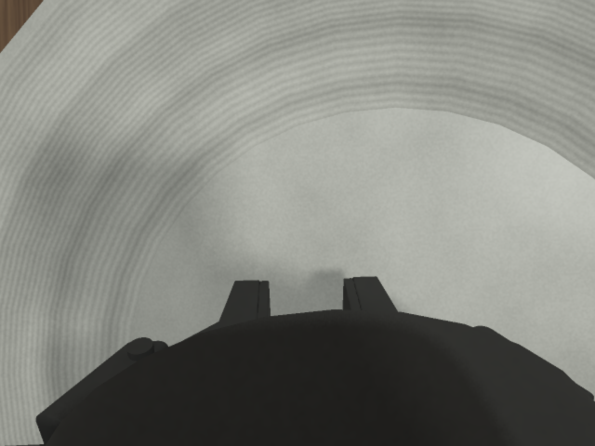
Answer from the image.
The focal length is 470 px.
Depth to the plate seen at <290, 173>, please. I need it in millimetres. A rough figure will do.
That's 130 millimetres.
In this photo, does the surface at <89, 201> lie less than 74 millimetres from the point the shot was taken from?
No.
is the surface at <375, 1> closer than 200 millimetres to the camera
Yes.
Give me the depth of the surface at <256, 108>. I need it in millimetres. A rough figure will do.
I'd estimate 128 millimetres.
